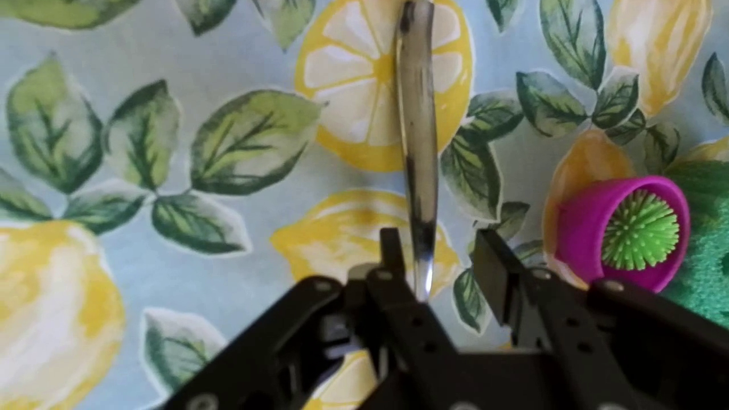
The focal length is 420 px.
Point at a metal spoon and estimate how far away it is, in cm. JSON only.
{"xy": [421, 143], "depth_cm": 16.9}
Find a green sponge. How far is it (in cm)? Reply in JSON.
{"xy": [706, 245], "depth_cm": 19.8}
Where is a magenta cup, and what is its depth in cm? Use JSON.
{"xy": [578, 233], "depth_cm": 19.1}
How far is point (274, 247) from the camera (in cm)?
16.6
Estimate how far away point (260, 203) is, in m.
0.16
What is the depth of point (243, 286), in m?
0.17
